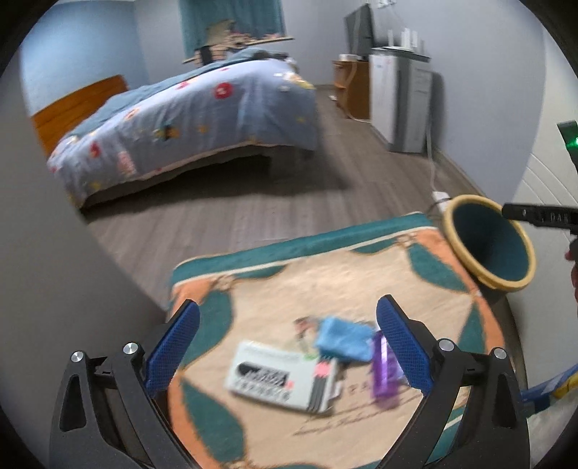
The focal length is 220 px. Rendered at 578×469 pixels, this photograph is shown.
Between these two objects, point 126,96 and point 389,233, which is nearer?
point 389,233

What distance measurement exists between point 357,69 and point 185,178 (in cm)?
141.0

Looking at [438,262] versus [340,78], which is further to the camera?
[340,78]

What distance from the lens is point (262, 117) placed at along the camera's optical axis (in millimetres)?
734

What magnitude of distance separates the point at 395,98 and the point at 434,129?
12.20 inches

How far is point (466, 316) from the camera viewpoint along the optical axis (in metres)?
0.243

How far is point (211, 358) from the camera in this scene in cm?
26.8

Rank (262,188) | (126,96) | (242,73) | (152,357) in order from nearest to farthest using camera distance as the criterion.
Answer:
(152,357)
(242,73)
(262,188)
(126,96)

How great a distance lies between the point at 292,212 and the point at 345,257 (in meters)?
0.485

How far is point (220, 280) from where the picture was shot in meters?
0.348

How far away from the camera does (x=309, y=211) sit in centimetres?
80.8

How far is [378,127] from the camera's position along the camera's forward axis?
119.9cm

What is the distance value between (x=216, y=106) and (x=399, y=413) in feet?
3.325

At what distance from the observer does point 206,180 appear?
1.064 metres

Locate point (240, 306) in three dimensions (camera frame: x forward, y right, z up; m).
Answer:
(0.322, -0.075, -0.105)

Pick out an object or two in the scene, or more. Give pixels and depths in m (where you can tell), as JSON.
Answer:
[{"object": "blue quilt", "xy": [188, 122], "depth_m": 0.768}, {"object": "patterned rug", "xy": [361, 285], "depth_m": 0.324}, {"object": "grey cabinet", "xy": [401, 97], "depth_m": 0.863}, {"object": "grey wall", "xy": [43, 289]}, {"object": "white printed box", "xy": [281, 379], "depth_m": 0.227}, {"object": "blue packet", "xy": [343, 337], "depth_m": 0.251}]

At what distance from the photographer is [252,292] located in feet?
1.100

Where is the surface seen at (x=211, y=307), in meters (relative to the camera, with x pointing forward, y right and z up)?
(0.322, -0.122, -0.108)
